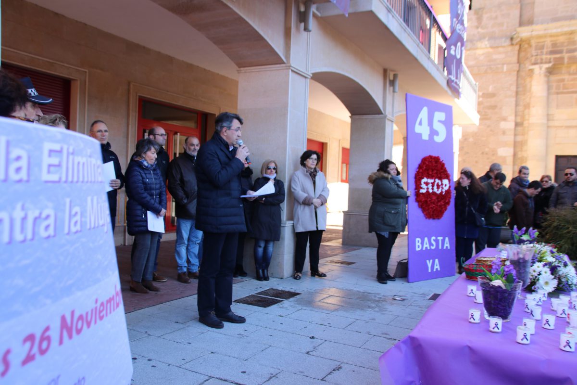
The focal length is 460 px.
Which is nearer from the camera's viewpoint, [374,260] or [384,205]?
[384,205]

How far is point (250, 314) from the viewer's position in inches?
185

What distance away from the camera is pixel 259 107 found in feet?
22.3

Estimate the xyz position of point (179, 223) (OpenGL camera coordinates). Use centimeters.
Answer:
(-143, -40, -607)

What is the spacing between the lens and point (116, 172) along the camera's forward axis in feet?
17.8

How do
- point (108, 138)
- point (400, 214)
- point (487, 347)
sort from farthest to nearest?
point (108, 138)
point (400, 214)
point (487, 347)

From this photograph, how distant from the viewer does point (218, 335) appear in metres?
4.03

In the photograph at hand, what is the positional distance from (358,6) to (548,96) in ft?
47.6

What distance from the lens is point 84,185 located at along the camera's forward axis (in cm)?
113

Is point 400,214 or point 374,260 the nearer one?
point 400,214

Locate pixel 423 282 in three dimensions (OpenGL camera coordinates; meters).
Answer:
(1.94, -1.29, -6.62)

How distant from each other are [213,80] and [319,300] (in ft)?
22.2

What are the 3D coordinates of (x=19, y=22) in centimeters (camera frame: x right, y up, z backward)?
(-394, 248, -678)

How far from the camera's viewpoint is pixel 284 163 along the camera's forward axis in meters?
6.59

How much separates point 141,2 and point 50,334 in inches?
269

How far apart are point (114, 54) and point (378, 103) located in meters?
5.38

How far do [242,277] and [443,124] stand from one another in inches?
149

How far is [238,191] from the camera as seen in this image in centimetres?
425

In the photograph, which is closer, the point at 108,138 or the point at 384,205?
the point at 384,205

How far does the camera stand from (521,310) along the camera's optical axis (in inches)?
99.0

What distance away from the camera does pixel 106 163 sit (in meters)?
4.73

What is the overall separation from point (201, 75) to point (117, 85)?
2335mm

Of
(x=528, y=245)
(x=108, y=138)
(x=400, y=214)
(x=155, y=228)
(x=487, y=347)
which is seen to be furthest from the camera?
(x=108, y=138)
